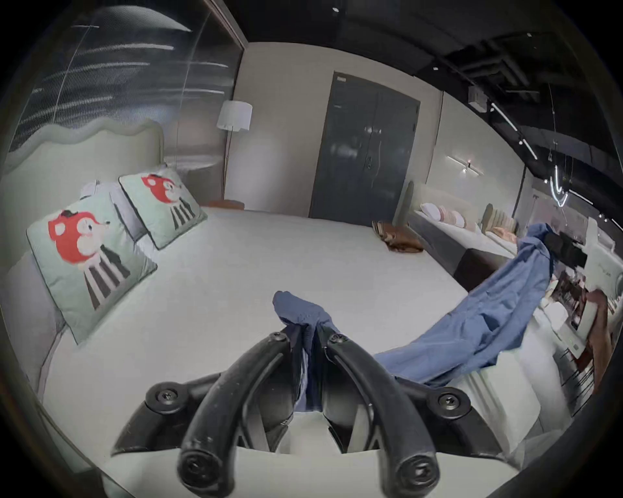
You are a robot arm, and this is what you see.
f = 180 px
Prompt: From where the camera sits, does pixel (x=262, y=373) lie nearer than pixel (x=412, y=159)? Write 1 for yes and 0 for no.
Response: 1

Prompt: how far away is pixel (x=162, y=262) from the camera in this shot
(Unit: centimeters)
Response: 56.3

Prompt: From the camera, how far is pixel (x=381, y=178) in centimeters?
Response: 267.0

Prompt: distance between pixel (x=216, y=294) and pixel (x=162, y=262) in centimeters?
Response: 30.8

